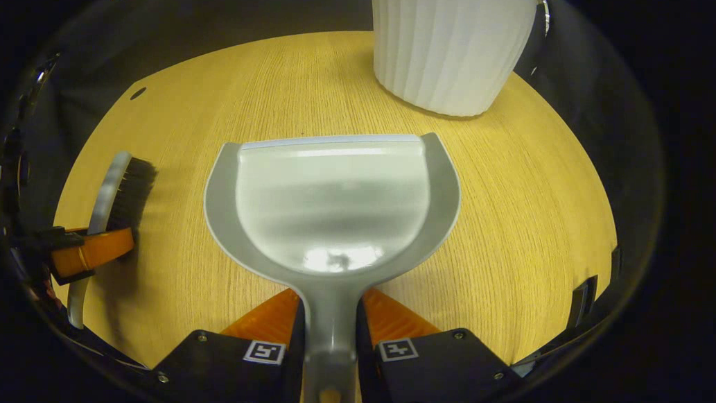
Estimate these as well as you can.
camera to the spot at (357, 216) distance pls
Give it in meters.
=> approximately 0.175 m
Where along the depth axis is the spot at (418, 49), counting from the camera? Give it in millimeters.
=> approximately 168 mm
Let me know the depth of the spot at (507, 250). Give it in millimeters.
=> approximately 183 mm
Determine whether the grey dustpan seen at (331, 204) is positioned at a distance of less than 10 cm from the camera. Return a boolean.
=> false
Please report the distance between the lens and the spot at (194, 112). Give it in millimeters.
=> approximately 244 mm
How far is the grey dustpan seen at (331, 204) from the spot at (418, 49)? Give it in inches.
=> approximately 7.7 in
